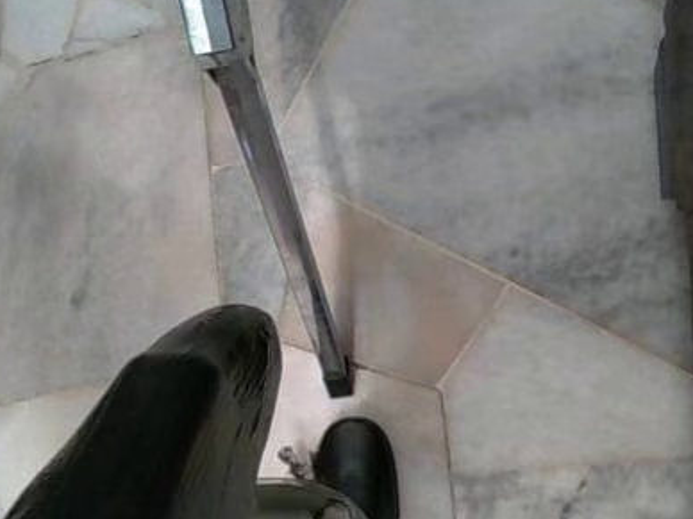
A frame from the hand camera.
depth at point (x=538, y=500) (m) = 0.598
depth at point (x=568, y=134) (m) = 0.635
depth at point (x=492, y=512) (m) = 0.601
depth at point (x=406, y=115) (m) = 0.653
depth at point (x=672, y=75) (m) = 0.523
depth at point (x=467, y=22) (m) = 0.659
